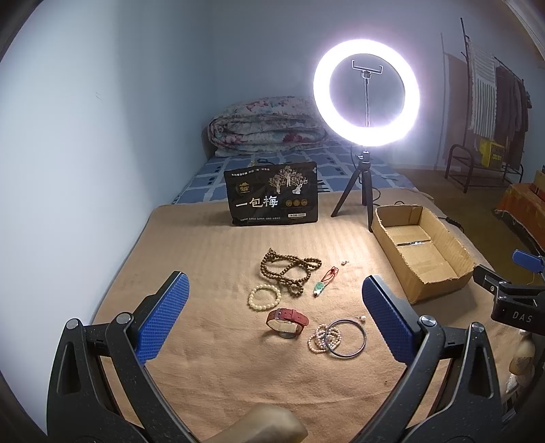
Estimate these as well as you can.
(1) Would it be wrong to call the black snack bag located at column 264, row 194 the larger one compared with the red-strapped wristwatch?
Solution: No
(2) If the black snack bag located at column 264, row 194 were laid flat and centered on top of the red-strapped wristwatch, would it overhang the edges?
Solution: Yes
